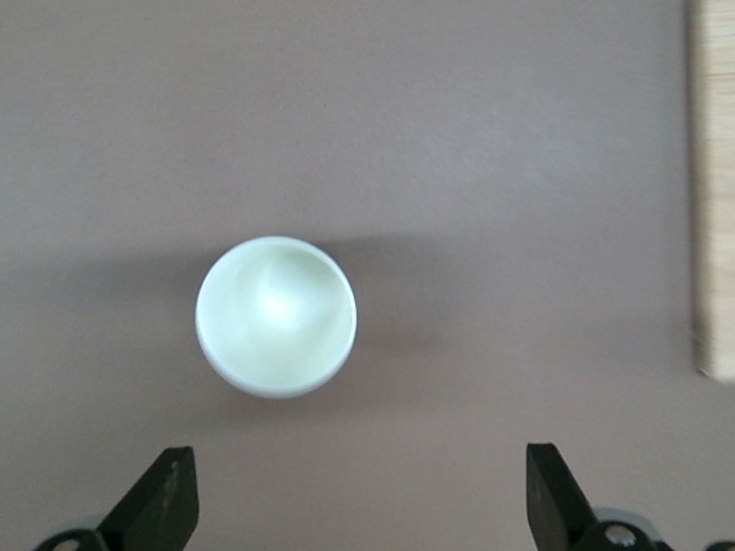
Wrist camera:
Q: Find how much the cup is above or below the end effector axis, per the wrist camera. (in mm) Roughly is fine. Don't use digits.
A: Up: nine millimetres
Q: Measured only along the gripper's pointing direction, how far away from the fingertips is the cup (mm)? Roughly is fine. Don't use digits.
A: One hundred seventy-one millimetres
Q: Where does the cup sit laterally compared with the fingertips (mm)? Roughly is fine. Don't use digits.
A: Left: fifty-nine millimetres
